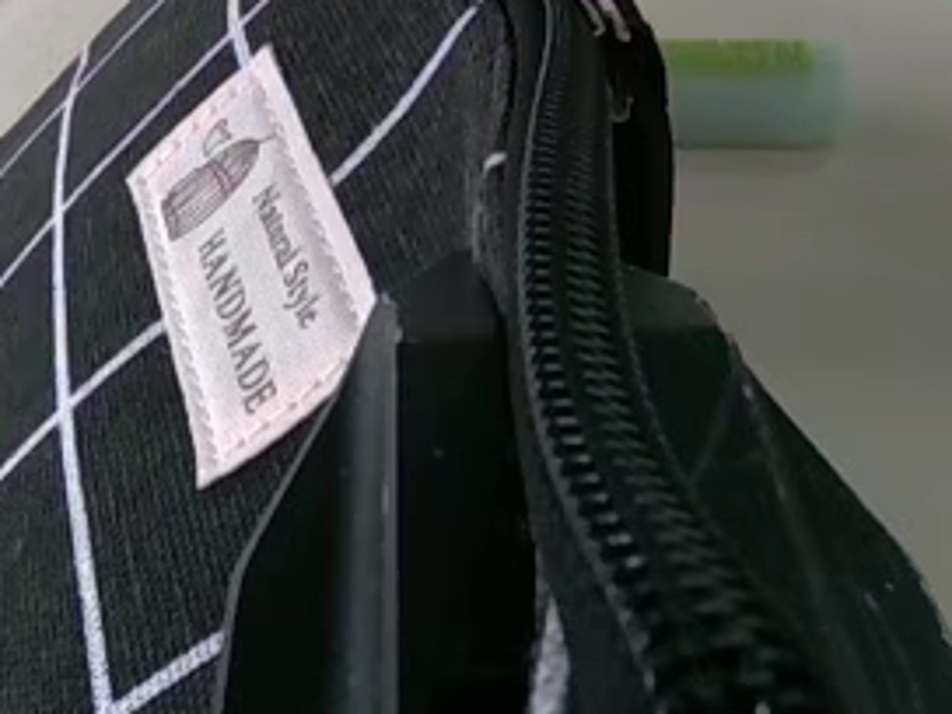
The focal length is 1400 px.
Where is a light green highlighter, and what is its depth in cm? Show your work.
Location: (733, 92)
Opposite edges: (754, 43), (754, 148)
Apparent size = 148 - 43 = 105 px
Real size ≈ 2.0 cm
Depth = focal length * real size / apparent size = 1400 * 2.0 / 105 = 26.7 cm
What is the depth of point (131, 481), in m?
0.145
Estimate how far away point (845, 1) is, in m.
0.322
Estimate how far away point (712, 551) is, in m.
0.064
